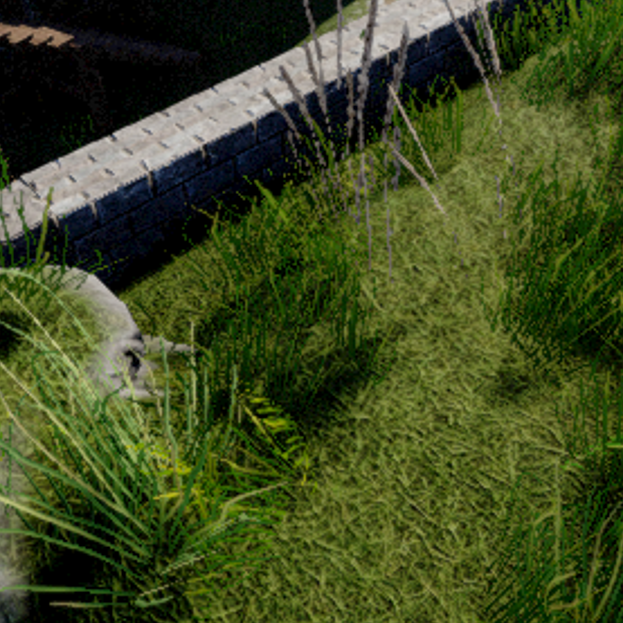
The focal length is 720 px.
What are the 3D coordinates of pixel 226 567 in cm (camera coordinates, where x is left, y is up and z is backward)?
(27, -80, -228)

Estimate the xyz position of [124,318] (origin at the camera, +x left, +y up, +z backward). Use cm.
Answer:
(83, -2, -314)

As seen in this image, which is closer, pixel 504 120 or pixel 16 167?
pixel 504 120

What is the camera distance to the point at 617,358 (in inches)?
115

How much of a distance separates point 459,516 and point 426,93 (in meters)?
3.62

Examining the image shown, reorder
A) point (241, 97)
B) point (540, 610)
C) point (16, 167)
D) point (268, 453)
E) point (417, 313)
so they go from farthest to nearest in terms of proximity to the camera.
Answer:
point (16, 167) → point (241, 97) → point (417, 313) → point (268, 453) → point (540, 610)

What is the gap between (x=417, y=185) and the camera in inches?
152

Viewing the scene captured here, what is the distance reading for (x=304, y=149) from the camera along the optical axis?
15.5 ft

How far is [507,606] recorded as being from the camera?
2.20 meters

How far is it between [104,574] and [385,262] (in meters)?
1.85

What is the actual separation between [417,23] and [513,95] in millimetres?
1079

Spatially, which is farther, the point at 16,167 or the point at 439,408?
the point at 16,167

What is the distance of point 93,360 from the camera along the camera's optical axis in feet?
9.34

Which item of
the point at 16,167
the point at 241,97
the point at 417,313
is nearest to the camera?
the point at 417,313

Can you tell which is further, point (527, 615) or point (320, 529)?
point (320, 529)

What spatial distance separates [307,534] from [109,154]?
2637mm

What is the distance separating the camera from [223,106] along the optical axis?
440 centimetres

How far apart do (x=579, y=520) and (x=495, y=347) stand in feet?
2.52

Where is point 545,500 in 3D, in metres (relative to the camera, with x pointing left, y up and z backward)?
(-0.78, -0.63, -2.49)

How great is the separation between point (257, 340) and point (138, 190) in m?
1.63

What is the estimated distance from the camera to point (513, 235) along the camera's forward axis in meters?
3.48

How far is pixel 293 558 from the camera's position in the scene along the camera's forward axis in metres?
2.39

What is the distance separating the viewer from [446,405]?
277 cm
